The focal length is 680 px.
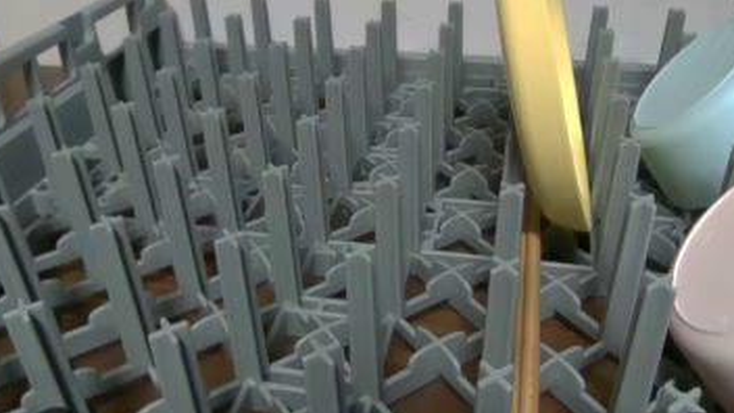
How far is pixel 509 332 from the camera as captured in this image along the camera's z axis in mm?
254

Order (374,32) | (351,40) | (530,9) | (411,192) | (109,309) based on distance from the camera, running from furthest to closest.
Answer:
(351,40)
(374,32)
(411,192)
(109,309)
(530,9)

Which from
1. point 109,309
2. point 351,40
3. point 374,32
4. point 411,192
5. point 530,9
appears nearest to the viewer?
point 530,9

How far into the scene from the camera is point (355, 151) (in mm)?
465

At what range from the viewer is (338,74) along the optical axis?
1.957ft

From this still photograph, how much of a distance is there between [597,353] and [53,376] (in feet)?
0.752

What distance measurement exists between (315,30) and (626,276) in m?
0.358

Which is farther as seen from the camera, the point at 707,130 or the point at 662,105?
the point at 662,105

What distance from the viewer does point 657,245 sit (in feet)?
1.215

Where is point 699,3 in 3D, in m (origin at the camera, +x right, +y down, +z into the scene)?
(0.266, -0.163, 0.535)

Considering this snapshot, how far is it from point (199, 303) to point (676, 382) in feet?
0.755

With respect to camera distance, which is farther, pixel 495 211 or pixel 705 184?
pixel 495 211

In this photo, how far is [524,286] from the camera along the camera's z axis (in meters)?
0.334

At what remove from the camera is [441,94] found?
1.646 ft

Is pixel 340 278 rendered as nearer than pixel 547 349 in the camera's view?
No

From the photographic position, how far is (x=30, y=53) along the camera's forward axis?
17.43 inches

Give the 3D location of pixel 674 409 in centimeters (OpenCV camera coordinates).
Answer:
(8.7, 5.7, 18.8)

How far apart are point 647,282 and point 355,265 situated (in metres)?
0.132

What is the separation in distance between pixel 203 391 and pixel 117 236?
0.080m

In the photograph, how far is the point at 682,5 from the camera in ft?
1.766

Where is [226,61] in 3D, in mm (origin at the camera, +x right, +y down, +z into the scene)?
(-123, -128, 599)

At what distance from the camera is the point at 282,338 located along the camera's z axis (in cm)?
33.5

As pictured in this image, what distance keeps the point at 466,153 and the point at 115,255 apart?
10.30 inches
